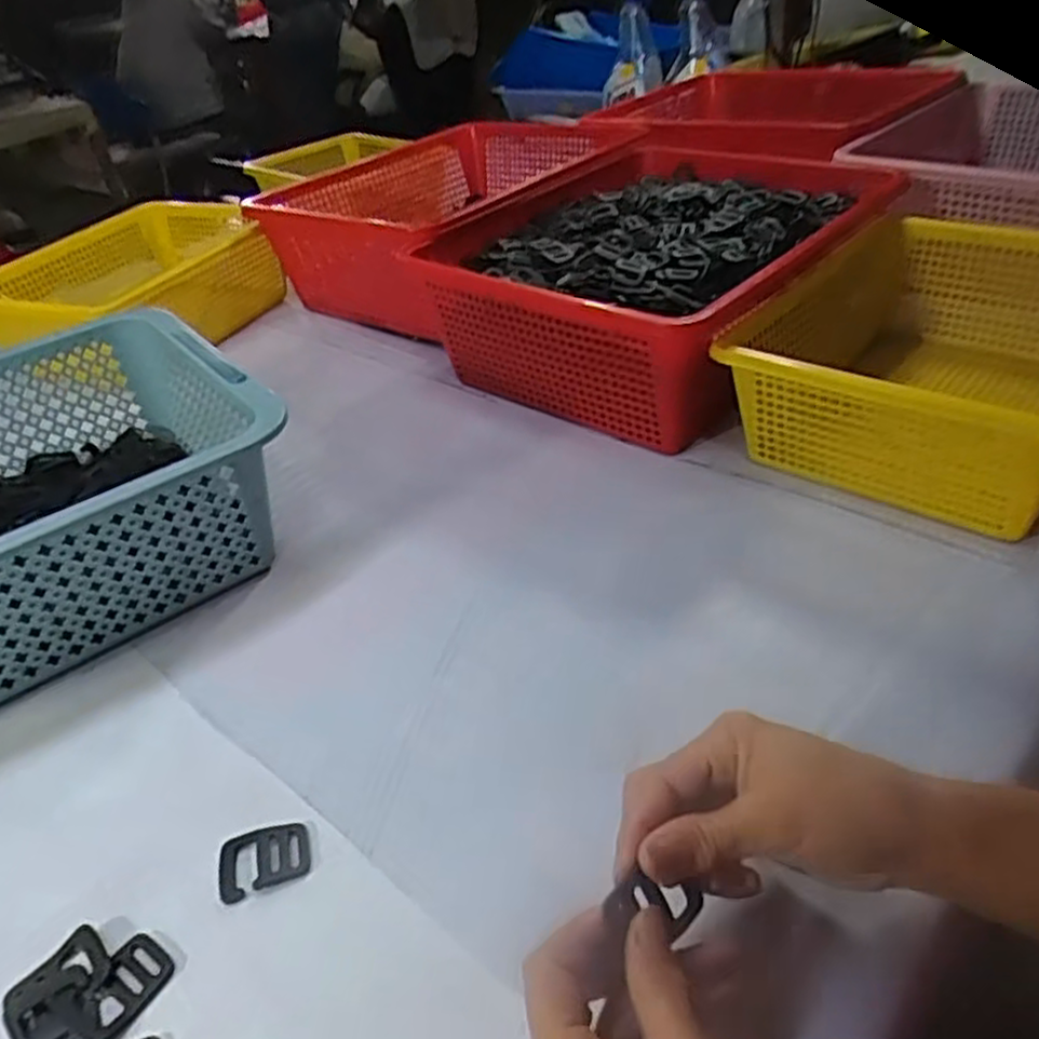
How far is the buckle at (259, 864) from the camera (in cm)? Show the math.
Endpoints: (217, 877), (310, 840)
Physical span ≈ 4.9 cm
Apparent span = sqrt((310 - 217)^2 + (877 - 840)^2) = 100 px
Focal length ≈ 810 px
Depth = focal length * physical span / apparent span = 810 * 4.9 / 100 = 39.7 cm
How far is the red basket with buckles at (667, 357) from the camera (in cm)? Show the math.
Endpoints: (470, 386), (889, 170)
Physical span ≈ 44.3 cm
Apparent span = sqrt((889 - 470)^2 + (386 - 170)^2) = 471 px
Depth = focal length * physical span / apparent span = 810 * 44.3 / 471 = 76.2 cm
